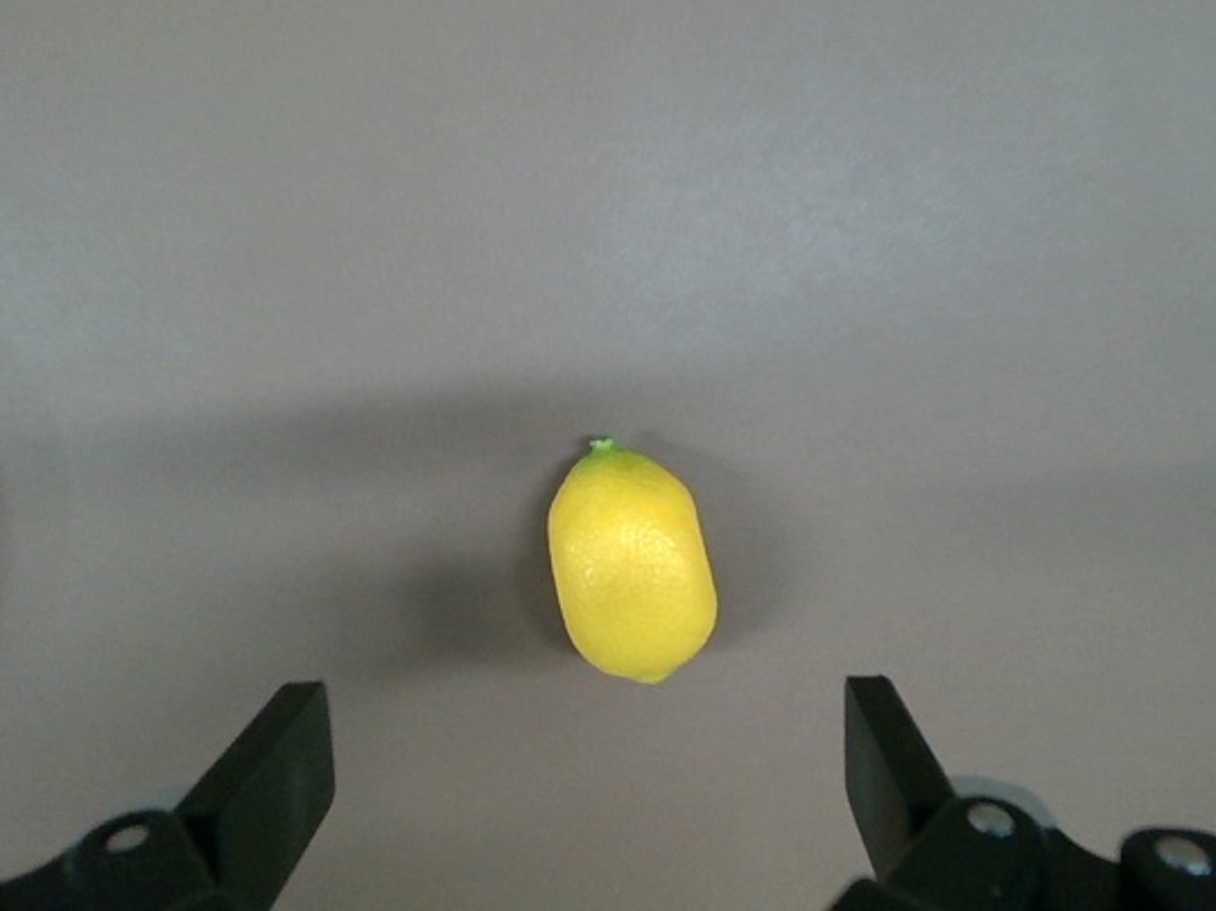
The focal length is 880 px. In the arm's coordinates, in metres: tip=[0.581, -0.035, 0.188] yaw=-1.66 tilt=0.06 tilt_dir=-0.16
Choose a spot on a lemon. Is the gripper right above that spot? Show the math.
Lemon: pixel (624, 532)
Where the gripper would land: (610, 524)
Error right in the image ≈ 0.004 m
Error up in the image ≈ -0.003 m
Image right, in the arm's axes = (cos(yaw), sin(yaw)) = (cos(-1.66), sin(-1.66)) = (-0.089, -0.996)
Image up, in the arm's axes = (-sin(yaw), cos(yaw)) = (0.996, -0.089)
Move = error right * image right + error up * image up = 0.004 * (-0.089, -0.996) + (-0.003) * (0.996, -0.089) = (-0.003, -0.004) m
Target = tip + move = (0.581, -0.035) + (-0.003, -0.004) = (0.578, -0.039) m
Length of the move = sqrt((-0.003)^2 + (-0.004)^2) = 0.005 m
Lined up (within 0.02 m)? 0.005 < 0.02, so yes
